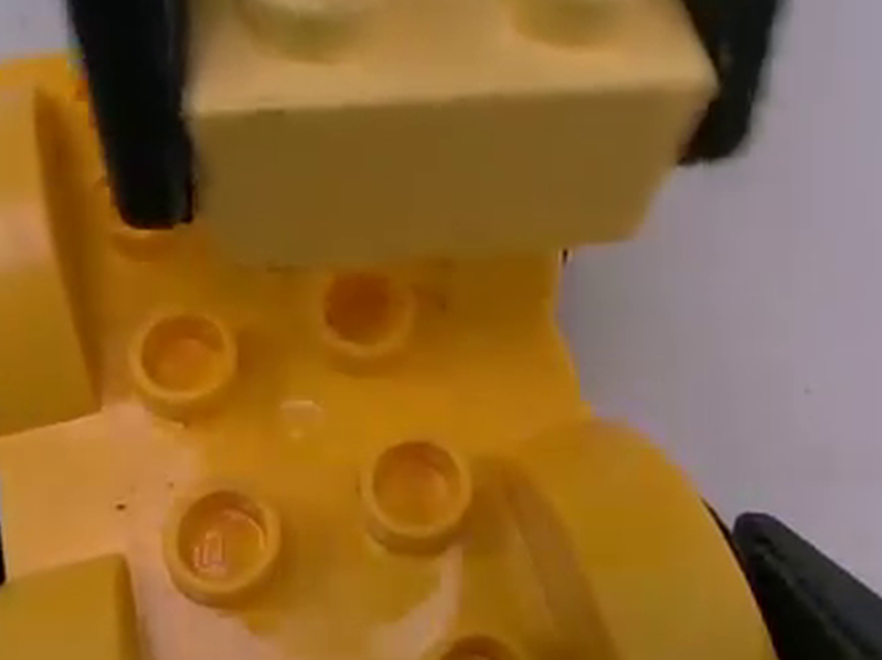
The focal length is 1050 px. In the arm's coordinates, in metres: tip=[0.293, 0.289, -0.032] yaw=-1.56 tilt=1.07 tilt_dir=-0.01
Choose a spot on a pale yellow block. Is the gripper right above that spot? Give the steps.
Pale yellow block: pixel (420, 57)
Going straight down, the gripper lands at: (377, 583)
Error right in the image ≈ 0.001 m
Error up in the image ≈ 0.017 m
Image right, in the arm's axes = (cos(yaw), sin(yaw)) = (cos(-1.56), sin(-1.56)) = (0.011, -1.000)
Image up, in the arm's axes = (-sin(yaw), cos(yaw)) = (1.000, 0.011)
Move = error right × image right + error up × image up = 0.001 × (0.011, -1.000) + 0.017 × (1.000, 0.011) = (0.017, -0.001) m
Target = tip + move = (0.293, 0.289) + (0.017, -0.001) = (0.310, 0.288) m
Distance to move = √(0.017² + (-0.001)²) = 0.017 m
Lined up (within 0.02 m)? 0.017 < 0.02, so yes
